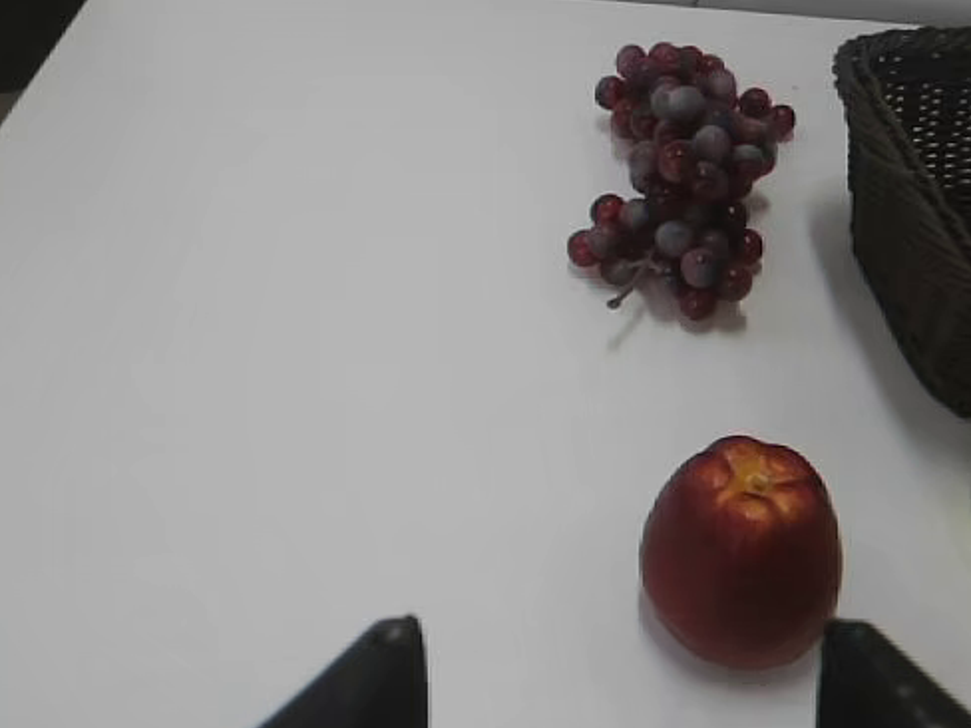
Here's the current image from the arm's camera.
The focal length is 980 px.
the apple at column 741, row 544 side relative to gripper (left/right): right
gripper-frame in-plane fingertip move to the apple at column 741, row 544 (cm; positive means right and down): 4, 7
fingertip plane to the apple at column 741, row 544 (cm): 18
